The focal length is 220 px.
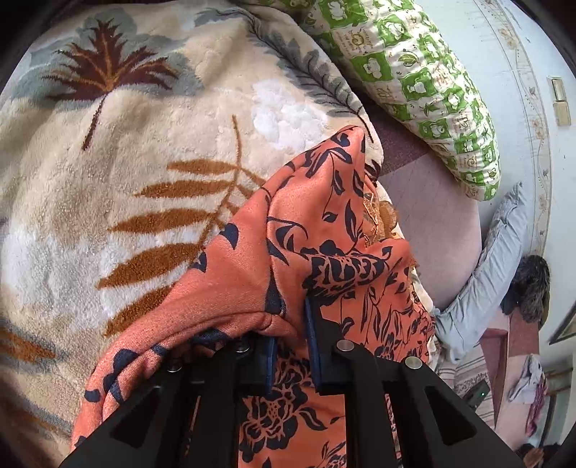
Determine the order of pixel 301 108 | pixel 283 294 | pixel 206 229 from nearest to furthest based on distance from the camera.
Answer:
pixel 283 294 → pixel 206 229 → pixel 301 108

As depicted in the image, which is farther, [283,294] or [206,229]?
[206,229]

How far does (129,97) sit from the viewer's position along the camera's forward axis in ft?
0.32

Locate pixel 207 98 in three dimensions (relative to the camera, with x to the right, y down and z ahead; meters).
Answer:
(-0.067, -0.120, 0.145)

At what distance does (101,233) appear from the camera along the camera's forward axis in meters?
0.09

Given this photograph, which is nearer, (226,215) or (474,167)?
(226,215)

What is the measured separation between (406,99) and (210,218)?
0.29 meters

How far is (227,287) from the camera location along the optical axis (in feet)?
0.29

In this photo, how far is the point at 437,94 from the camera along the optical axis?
199mm

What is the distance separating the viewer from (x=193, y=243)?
0.13 m

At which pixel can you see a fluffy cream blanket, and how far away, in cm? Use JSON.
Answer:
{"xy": [126, 173], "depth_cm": 10.1}

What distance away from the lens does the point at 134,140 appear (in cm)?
10.5

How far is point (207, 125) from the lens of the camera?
14.5 centimetres

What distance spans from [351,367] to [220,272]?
6.4cm

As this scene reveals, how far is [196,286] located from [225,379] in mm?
39

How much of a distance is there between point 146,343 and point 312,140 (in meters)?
0.24

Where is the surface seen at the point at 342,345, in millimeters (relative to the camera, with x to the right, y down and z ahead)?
(20, 39, 79)

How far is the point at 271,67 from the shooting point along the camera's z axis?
19.3 cm

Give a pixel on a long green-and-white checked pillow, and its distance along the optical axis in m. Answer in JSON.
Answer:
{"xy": [414, 83], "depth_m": 0.199}

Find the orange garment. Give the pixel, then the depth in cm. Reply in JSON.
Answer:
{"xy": [317, 230], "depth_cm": 12.5}
